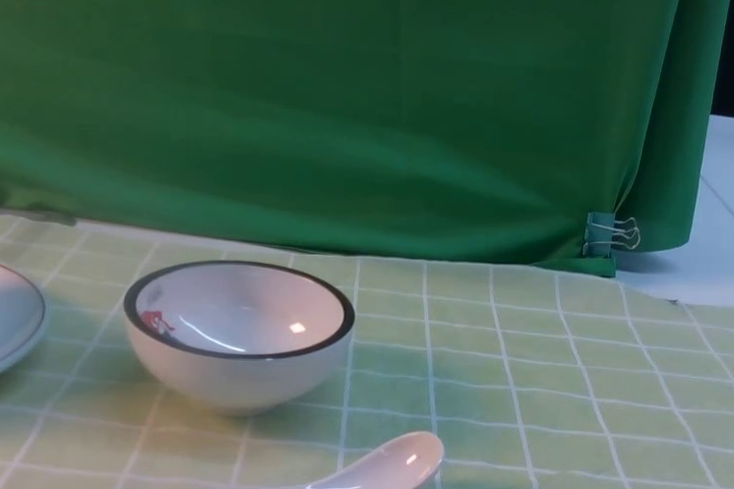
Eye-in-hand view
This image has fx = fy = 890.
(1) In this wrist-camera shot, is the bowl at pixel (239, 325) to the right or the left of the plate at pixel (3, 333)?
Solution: right
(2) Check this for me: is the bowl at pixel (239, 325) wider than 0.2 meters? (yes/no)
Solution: no
